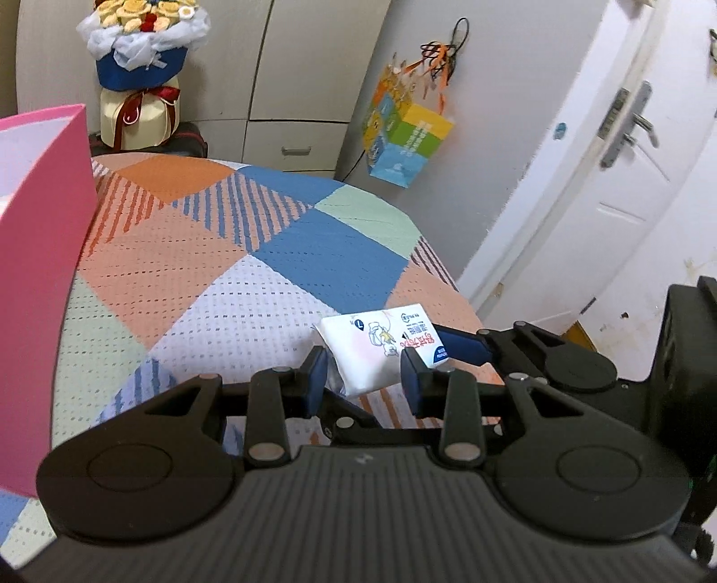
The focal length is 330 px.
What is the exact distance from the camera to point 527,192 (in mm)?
573

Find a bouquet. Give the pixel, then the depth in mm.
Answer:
(139,67), 409 mm

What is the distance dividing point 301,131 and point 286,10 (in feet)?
1.325

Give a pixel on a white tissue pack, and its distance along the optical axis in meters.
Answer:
[381,349], 0.168 meters

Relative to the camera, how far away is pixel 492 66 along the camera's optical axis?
54.7 cm

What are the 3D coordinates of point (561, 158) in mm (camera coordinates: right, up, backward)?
(383, 226, -532)

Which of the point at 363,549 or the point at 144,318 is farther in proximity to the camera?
the point at 144,318

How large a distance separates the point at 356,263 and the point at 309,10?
0.800 m

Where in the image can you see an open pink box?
(40, 269)

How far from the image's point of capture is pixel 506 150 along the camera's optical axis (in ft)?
1.840

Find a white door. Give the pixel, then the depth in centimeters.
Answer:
[605, 180], 58.0 centimeters

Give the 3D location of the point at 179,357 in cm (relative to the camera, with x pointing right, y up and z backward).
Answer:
(-12.5, -5.5, -20.1)

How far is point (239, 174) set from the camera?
390 millimetres

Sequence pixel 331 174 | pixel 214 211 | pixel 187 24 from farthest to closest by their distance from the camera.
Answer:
pixel 331 174 > pixel 187 24 > pixel 214 211

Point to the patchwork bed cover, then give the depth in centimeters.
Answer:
[201,269], 25.6 centimeters

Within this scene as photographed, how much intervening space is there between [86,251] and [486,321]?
887mm

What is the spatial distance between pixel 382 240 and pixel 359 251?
4.2 centimetres

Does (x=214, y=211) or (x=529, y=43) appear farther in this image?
(x=529, y=43)

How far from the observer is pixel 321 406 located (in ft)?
0.471

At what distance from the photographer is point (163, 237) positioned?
268mm

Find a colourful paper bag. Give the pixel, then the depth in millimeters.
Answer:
[408, 133], 641 millimeters

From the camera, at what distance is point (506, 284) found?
2.528 ft

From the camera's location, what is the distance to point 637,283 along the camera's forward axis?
105.4 cm
